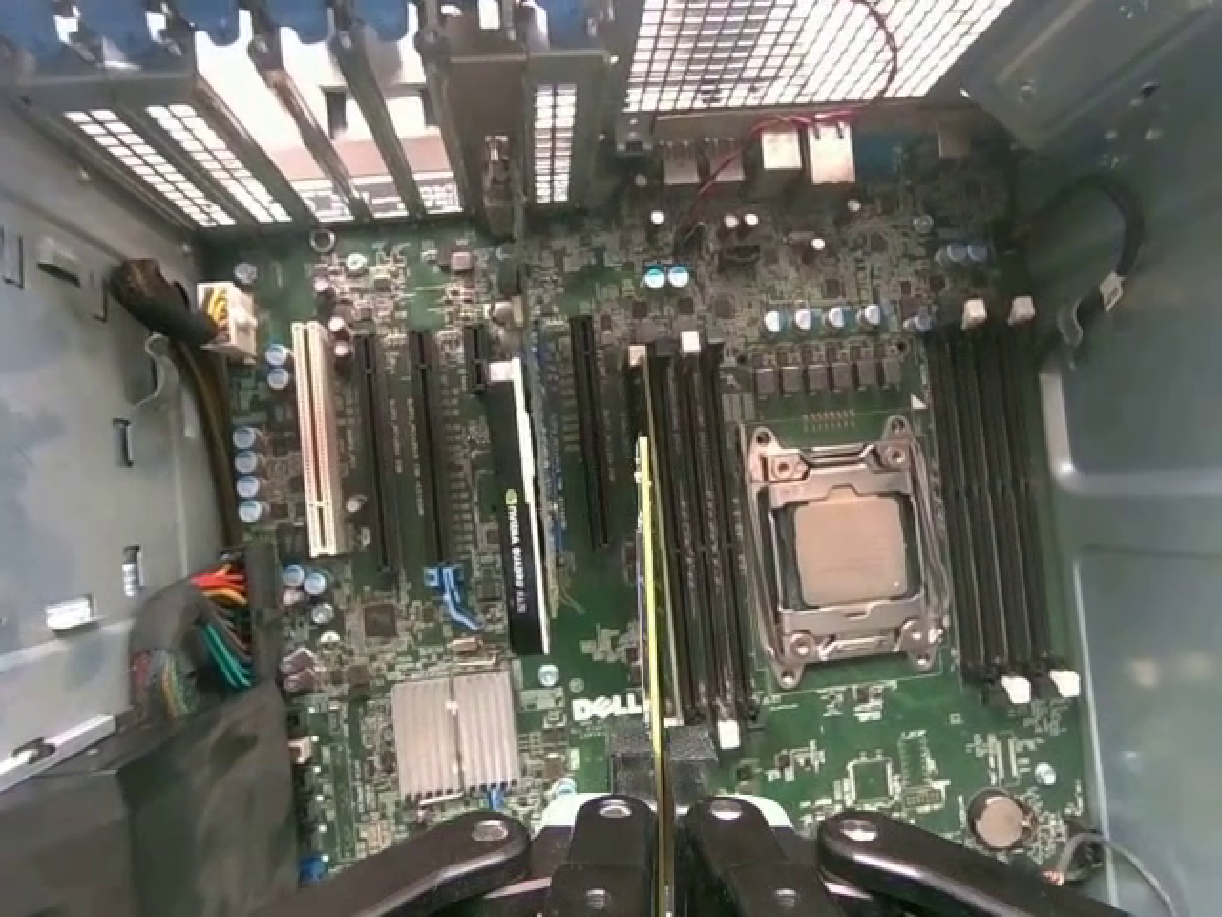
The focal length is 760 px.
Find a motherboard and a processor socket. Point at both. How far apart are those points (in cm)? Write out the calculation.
Motherboard: at (455, 392), depth: about 29.3 cm
Processor socket: at (846, 568), depth: about 29.5 cm
Difference in the image plane: about 16.7 cm
Depth difference = 29.5 - 29.3 = 0.2 cm
Total distance = sqrt(difference in the image plane^2 + depth difference^2) = sqrt(16.7^2 + 0.2^2) = 16.7 cm
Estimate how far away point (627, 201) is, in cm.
30.1
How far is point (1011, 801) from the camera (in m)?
0.300
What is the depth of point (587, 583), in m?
0.295
